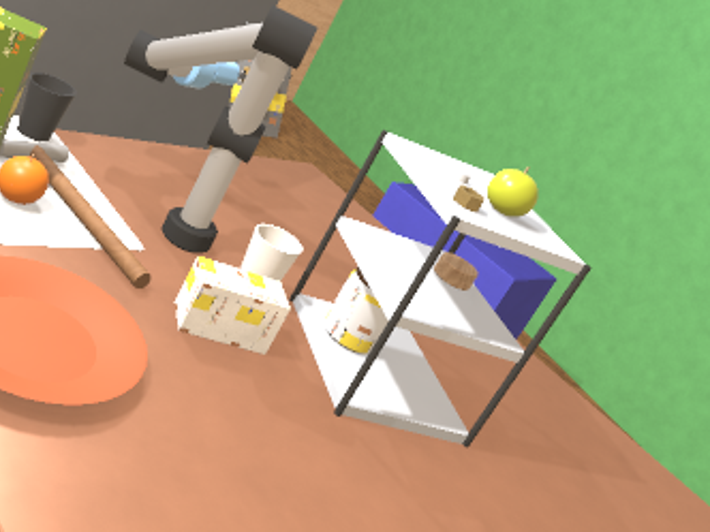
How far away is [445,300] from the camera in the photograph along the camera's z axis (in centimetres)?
112.3

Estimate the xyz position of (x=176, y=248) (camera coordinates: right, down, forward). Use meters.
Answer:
(-0.258, -0.024, 1.210)

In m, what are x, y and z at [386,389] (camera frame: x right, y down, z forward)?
(0.039, 0.160, 1.142)

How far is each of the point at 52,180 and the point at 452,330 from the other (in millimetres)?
589

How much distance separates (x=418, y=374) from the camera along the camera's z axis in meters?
1.224

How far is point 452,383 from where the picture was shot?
129.0cm

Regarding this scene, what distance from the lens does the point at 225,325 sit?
1.050m

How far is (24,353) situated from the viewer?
0.849 m

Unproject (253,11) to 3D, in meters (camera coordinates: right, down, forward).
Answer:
(-0.235, -0.591, 1.907)

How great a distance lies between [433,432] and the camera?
1128mm

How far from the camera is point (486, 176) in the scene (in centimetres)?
120.7

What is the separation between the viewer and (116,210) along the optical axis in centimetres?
121.6

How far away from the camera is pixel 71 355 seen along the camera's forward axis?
88.5 cm
